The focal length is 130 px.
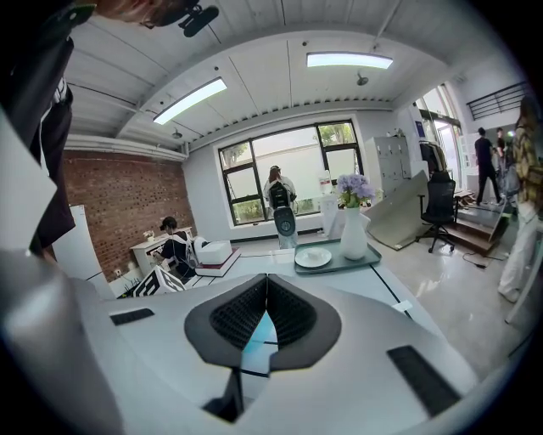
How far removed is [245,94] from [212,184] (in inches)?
86.58

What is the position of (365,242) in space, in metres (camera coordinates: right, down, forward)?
(0.357, 0.109, 0.406)

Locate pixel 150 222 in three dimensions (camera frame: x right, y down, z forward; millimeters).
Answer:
(-2490, 190, 2134)

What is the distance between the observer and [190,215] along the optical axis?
10.949ft

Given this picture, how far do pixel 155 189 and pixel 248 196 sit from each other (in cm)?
225.0

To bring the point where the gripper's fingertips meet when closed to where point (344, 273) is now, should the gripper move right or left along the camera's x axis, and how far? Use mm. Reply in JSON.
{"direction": "right", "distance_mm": 267}

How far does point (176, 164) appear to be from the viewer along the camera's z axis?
2.963 metres

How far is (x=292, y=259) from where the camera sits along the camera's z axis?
1.838 ft

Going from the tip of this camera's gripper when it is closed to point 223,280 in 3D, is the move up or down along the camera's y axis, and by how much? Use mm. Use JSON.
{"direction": "down", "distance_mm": 233}

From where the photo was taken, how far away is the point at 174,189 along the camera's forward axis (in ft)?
9.398

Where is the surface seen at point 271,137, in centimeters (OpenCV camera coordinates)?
(7.3, -189.7, 293.9)

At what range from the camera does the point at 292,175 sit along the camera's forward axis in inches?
120.05

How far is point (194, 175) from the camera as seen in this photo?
317.6cm

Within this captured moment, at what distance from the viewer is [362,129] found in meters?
2.254

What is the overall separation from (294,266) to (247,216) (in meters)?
3.030

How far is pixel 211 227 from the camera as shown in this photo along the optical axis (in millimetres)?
3388

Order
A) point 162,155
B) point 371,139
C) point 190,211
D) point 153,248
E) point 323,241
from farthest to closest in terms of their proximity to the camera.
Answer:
point 190,211
point 162,155
point 371,139
point 153,248
point 323,241

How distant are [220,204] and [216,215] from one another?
324mm

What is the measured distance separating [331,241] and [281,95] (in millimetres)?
2710

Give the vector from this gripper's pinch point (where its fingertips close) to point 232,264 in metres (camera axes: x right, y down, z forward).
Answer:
(-0.181, 0.209, 0.508)

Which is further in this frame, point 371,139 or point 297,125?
point 297,125

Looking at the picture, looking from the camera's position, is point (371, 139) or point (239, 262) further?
point (371, 139)

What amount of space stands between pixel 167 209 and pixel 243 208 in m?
1.907

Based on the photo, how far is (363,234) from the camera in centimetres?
40.9

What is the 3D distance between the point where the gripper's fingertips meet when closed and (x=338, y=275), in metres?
0.402

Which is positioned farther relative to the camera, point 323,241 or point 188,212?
point 188,212

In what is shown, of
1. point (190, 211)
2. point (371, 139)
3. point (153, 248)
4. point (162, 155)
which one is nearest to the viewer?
point (153, 248)
